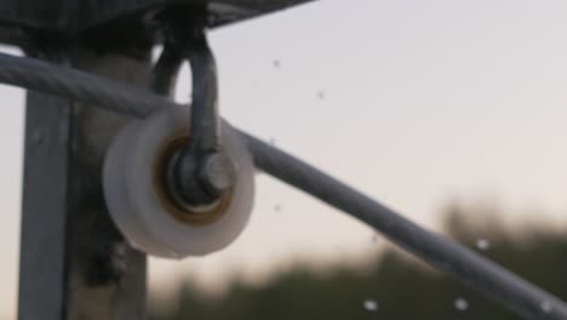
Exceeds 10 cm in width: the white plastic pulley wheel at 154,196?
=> No.
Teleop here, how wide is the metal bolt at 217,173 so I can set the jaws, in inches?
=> 0.7 in.
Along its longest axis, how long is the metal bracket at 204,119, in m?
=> 0.077 m.
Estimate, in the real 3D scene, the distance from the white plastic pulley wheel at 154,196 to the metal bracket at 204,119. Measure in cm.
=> 3.7 cm.
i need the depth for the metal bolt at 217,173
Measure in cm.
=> 64.1 cm.
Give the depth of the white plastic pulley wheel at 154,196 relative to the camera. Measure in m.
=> 0.647 m.
